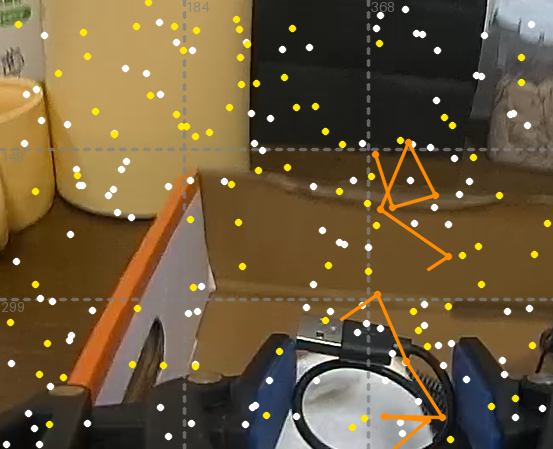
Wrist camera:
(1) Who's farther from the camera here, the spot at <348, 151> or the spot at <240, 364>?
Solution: spot at <348, 151>
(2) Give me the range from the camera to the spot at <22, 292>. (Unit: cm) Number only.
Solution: 32.8
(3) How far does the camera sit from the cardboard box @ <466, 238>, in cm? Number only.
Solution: 30.0
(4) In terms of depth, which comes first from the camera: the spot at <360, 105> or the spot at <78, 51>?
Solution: spot at <78, 51>
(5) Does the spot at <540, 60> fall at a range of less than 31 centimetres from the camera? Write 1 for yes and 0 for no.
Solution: 0
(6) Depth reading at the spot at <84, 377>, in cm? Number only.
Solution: 17.6
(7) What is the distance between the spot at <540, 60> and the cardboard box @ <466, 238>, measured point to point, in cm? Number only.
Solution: 21.5
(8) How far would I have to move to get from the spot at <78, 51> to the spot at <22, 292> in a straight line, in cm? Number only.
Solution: 14.0
